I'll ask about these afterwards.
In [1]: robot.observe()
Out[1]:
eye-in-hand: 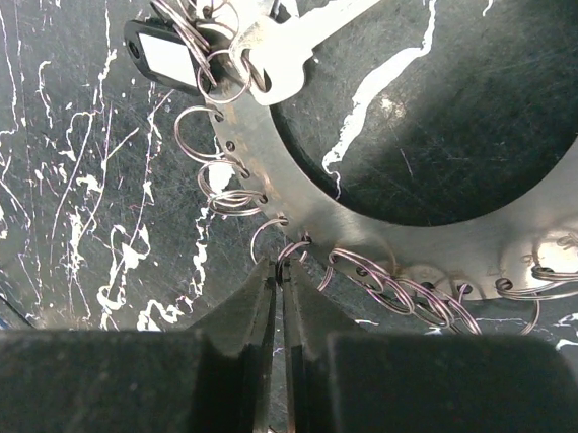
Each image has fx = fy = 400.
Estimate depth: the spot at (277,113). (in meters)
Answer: About 0.134 metres
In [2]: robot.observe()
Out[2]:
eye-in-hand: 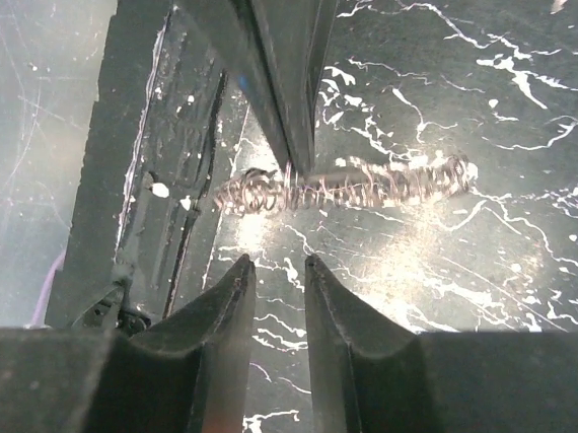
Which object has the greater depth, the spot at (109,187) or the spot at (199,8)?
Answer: The spot at (109,187)
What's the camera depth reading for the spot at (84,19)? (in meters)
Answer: About 0.370 metres
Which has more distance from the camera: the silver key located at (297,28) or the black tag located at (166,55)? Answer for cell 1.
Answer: The black tag
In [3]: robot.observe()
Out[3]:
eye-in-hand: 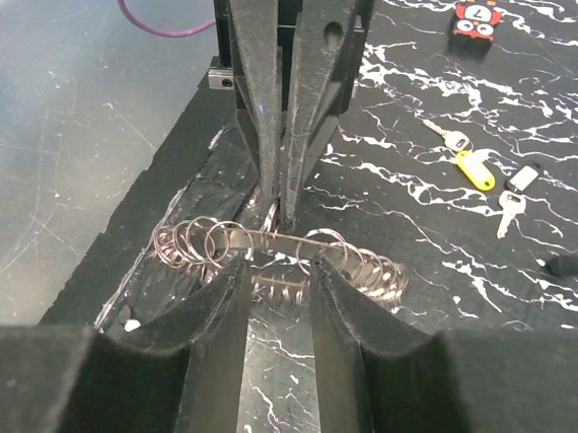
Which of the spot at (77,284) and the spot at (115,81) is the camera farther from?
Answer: The spot at (115,81)
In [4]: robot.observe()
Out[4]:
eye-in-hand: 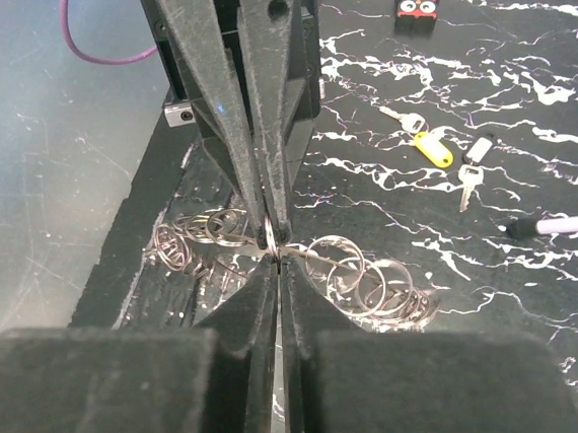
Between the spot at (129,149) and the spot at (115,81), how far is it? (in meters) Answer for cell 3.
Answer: About 0.108 metres
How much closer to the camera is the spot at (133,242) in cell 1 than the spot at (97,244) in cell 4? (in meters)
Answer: 0.219 metres
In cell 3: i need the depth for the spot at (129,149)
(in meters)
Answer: About 0.450 metres
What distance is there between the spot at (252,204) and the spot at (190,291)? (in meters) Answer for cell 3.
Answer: About 0.110 metres
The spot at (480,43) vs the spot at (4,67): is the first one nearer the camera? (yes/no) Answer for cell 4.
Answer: Yes
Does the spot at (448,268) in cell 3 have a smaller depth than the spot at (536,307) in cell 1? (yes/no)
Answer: No
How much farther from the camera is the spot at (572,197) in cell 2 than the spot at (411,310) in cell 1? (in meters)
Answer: 0.178 metres
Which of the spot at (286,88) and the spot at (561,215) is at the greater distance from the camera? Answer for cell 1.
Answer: The spot at (286,88)
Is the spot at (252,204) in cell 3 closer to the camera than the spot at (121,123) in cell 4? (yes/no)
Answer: Yes
